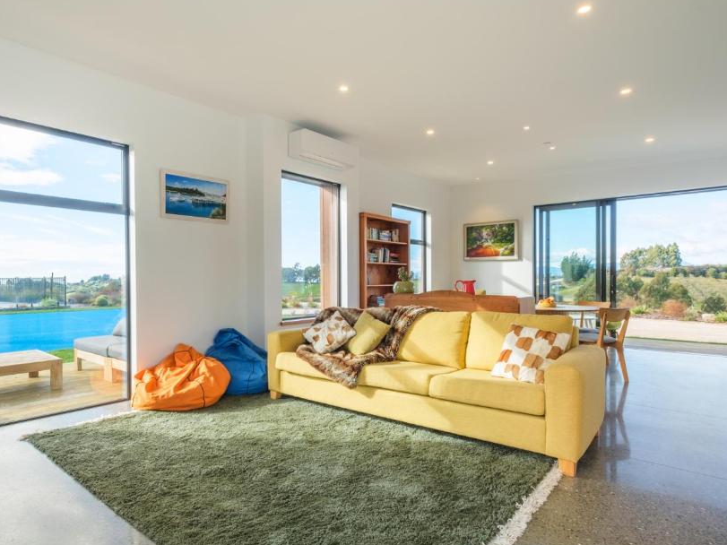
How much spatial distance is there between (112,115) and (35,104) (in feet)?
2.08

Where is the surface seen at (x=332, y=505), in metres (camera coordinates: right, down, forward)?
(-0.16, 1.13, 2.25)

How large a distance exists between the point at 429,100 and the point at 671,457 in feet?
11.9

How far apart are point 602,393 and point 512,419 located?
2.66 ft

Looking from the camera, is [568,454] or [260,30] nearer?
[568,454]

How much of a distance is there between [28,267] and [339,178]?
367 cm

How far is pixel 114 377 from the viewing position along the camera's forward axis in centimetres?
424

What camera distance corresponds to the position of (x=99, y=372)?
13.6 feet

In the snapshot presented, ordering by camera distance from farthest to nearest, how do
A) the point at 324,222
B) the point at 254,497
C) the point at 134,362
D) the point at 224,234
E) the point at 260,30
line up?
the point at 324,222 > the point at 224,234 > the point at 134,362 > the point at 260,30 > the point at 254,497

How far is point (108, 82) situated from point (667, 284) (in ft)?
26.3

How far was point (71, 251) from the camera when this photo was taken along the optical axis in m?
3.91

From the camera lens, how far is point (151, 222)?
14.3 ft

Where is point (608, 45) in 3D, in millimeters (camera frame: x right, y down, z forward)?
(1841, -1719, 3744)

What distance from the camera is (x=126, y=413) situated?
12.1 feet

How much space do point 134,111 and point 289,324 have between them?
2.70 metres

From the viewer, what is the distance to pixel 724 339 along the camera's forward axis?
731 centimetres

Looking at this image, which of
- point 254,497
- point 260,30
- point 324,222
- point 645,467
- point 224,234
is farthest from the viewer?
point 324,222

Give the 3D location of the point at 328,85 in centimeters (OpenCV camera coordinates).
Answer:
(-34, -174, 440)

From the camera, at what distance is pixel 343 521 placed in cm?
210

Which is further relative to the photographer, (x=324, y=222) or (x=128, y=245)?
(x=324, y=222)

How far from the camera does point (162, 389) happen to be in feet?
12.8

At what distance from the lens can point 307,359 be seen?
397 cm

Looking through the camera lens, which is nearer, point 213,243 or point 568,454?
point 568,454
